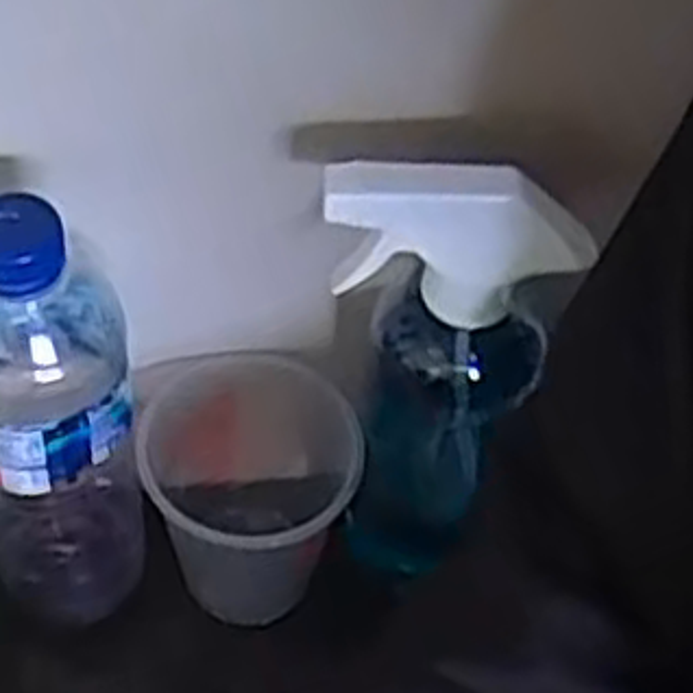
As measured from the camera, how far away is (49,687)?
577 millimetres

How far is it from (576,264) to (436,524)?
0.17 m

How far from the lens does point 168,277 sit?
0.56 metres

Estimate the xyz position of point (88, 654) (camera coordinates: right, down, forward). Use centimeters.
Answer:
(-11.1, 13.2, 59.1)

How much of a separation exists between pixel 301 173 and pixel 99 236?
88mm

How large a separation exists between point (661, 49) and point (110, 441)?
0.23 m

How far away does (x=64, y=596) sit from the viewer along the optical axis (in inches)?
22.87

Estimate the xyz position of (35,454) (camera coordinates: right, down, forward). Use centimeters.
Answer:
(-10.9, 3.8, 48.0)

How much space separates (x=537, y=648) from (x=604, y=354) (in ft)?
0.29

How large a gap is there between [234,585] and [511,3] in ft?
0.97

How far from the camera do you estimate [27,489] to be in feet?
1.63

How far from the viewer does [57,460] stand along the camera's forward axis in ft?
1.60

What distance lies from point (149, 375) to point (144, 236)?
0.218ft

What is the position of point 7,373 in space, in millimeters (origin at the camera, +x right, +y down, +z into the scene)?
(-130, 11, 521)

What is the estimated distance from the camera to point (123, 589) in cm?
59.9

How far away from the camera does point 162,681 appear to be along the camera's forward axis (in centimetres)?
58.4

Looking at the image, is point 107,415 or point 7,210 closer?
point 7,210

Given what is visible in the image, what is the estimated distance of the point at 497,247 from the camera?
18.19 inches

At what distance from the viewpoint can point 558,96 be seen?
45.5 centimetres
